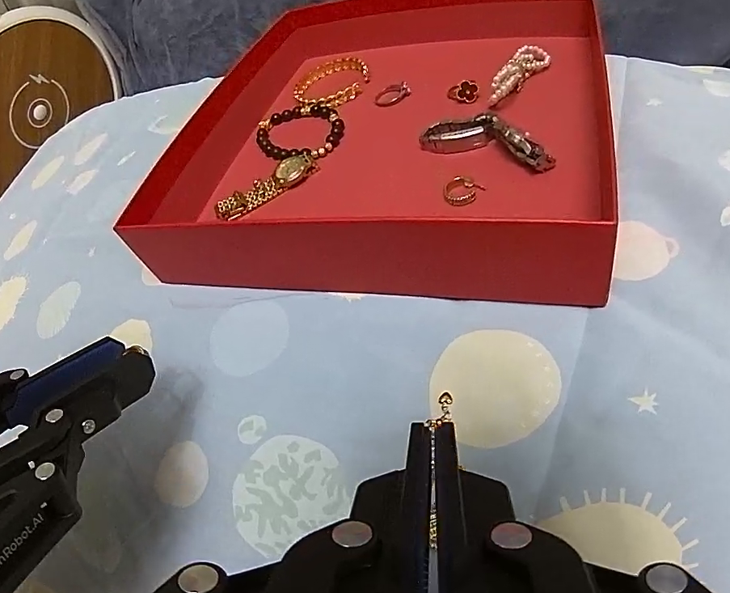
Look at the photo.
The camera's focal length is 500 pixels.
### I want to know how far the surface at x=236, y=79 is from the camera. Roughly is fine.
0.32 m

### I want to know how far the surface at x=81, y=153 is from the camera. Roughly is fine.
0.46 m

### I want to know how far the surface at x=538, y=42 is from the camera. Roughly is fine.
0.31 m

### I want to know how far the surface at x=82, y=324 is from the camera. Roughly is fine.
0.29 m

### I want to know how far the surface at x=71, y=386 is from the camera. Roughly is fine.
0.15 m

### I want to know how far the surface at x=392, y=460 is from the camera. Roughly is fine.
0.18 m

